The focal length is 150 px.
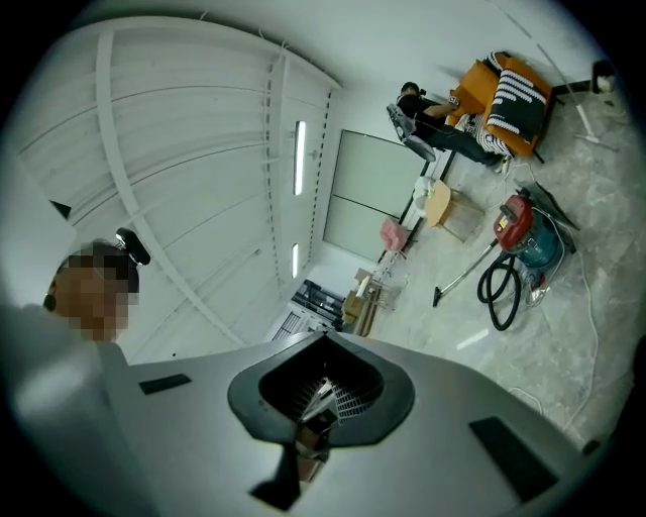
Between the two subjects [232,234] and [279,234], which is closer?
[232,234]

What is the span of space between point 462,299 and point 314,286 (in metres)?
6.12

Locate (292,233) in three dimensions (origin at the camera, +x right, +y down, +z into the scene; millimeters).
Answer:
(-810, -661, 3846)

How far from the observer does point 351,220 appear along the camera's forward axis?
4515 millimetres

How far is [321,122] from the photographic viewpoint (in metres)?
2.73

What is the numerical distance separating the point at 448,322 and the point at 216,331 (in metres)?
3.50

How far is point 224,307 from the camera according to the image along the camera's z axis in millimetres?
2421

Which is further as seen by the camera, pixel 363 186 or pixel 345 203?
pixel 345 203

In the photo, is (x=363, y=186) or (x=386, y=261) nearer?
(x=363, y=186)

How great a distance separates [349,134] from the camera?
302.7cm

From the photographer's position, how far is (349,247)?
518.6 centimetres

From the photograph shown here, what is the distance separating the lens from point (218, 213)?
169.3cm

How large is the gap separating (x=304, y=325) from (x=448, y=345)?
19.594ft

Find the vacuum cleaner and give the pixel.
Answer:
[526, 231]

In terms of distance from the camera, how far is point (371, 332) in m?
3.71

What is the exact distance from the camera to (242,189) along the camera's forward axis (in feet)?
6.18

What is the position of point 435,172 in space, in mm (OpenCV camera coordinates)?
(2435, -1901, 2610)

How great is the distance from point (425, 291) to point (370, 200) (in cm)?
283.2
